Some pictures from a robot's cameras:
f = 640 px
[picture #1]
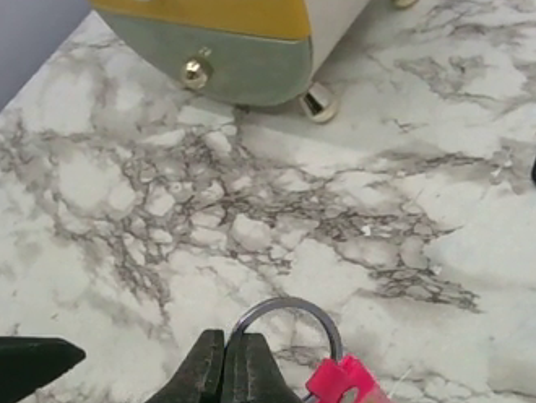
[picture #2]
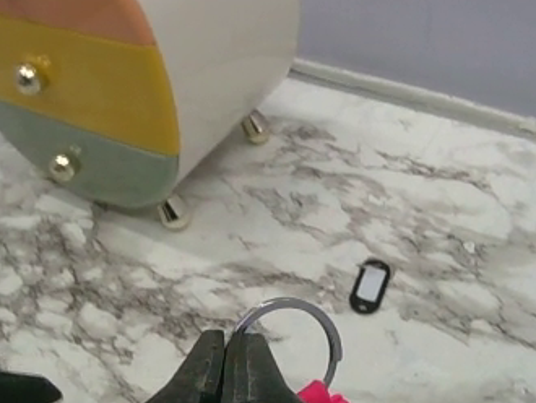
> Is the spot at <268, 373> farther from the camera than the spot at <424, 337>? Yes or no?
no
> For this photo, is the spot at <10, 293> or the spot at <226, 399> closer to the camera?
the spot at <226, 399>
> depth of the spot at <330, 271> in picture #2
about 18.7 inches
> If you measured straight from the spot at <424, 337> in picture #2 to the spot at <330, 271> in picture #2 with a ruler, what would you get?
about 3.4 inches
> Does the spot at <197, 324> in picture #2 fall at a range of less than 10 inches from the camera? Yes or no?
no
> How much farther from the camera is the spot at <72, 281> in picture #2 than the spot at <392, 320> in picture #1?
5.0 inches
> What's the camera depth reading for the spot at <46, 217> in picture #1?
about 21.6 inches
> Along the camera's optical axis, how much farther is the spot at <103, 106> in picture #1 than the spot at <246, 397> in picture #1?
about 20.3 inches
